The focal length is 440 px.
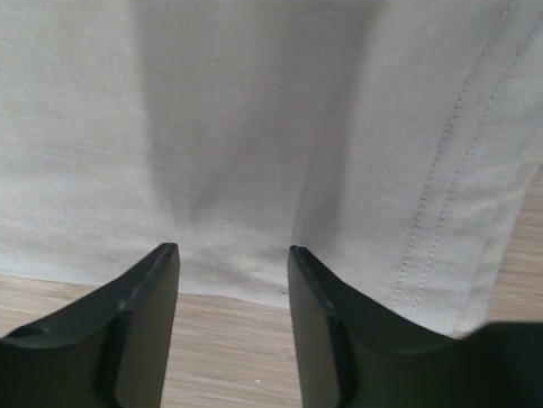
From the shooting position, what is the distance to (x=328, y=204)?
0.148m

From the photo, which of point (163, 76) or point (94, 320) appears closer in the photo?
point (94, 320)

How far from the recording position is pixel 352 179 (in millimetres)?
141

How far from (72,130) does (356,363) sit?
0.116 m

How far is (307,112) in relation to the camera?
128 millimetres

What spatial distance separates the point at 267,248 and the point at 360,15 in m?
0.087

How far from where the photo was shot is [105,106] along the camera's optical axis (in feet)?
0.433

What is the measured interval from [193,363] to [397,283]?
4.56 inches

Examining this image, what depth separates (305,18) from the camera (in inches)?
4.39

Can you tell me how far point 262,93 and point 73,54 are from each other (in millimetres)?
56

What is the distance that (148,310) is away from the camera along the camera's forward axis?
0.330ft

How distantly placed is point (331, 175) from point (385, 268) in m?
0.046

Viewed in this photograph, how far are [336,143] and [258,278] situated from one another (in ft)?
0.225

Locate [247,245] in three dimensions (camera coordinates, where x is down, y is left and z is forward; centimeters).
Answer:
(1.5, 0.9, 16.5)

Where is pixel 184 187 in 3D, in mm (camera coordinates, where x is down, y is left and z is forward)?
(-6, 30, 149)

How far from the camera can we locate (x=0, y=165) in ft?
0.495

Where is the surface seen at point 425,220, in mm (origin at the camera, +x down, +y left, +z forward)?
(6, -50, 149)

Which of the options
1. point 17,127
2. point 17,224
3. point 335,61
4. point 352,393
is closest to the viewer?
point 352,393

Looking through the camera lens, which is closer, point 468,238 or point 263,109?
point 263,109

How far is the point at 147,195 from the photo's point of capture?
15.3 cm

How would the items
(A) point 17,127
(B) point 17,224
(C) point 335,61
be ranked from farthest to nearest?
(B) point 17,224 → (A) point 17,127 → (C) point 335,61

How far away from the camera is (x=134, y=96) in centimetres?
12.9

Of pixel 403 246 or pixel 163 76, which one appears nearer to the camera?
pixel 163 76
